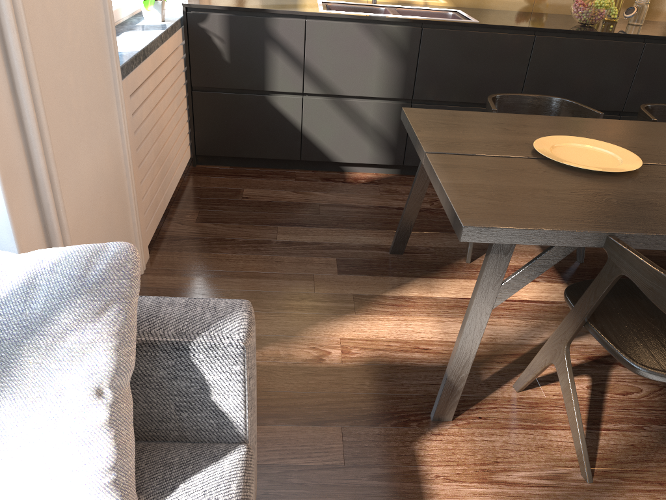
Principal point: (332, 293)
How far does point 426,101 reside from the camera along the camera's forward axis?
11.0 feet

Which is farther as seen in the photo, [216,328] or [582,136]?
[582,136]

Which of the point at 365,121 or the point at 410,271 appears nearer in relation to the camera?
the point at 410,271

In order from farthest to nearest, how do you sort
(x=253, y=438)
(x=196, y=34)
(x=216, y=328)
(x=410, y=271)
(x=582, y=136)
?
1. (x=196, y=34)
2. (x=410, y=271)
3. (x=582, y=136)
4. (x=253, y=438)
5. (x=216, y=328)

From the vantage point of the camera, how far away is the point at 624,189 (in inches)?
68.6

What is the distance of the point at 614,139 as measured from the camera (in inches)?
85.7

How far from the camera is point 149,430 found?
45.0 inches

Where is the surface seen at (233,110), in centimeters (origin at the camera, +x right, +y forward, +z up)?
(-57, 330, 105)

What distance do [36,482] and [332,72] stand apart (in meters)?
2.81

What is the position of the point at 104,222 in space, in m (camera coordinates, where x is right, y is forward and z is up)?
(-0.78, 1.95, 0.24)

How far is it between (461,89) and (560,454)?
7.43ft

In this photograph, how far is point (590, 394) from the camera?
6.48ft

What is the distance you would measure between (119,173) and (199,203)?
95 centimetres

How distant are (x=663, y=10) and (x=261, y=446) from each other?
3891 millimetres

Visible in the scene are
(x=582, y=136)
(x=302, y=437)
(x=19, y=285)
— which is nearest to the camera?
(x=19, y=285)

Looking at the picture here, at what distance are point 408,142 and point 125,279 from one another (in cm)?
278

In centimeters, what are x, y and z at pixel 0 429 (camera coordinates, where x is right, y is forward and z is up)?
(-51, 88, -21)

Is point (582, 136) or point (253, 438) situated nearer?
point (253, 438)

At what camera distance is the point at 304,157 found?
11.4 feet

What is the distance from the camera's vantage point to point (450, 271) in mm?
2622

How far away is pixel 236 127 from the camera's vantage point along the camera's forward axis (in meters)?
3.36

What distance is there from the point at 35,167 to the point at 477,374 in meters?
1.50

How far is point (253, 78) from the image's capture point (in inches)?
126
